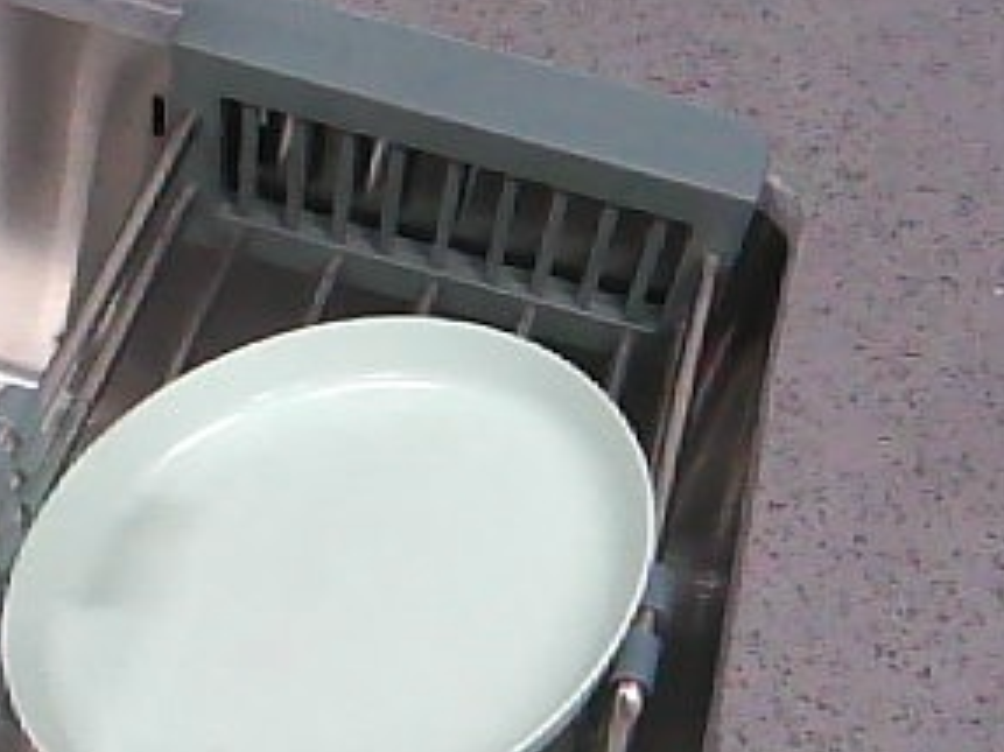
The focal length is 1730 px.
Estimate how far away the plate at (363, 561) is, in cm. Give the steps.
Physical size ≈ 17.9 cm
Edges: (16, 703), (638, 450)
Apparent size = √((638 − 16)² + (703 − 450)²) = 671 px
Distance = focal length × physical size ÷ apparent size = 1730 × 17.9 ÷ 671 = 46.2 cm
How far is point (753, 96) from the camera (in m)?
0.569
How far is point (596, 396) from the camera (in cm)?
48.3
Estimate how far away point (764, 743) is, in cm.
42.0
